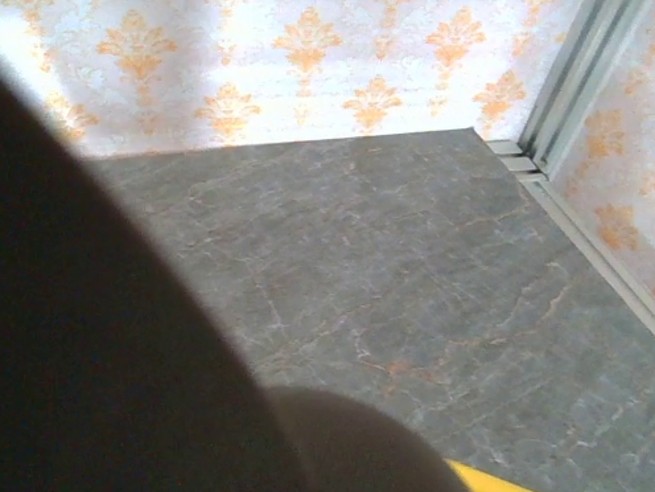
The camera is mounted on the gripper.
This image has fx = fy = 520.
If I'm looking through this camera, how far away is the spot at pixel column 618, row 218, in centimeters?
52.7cm.
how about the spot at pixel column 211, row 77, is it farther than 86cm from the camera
Nope.
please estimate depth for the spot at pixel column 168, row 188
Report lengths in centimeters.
43.9cm.
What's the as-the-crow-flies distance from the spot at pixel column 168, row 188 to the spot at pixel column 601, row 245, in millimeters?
395mm.
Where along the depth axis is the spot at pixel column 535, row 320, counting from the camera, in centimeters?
38.8cm.
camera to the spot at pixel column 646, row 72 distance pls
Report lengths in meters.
0.483m.
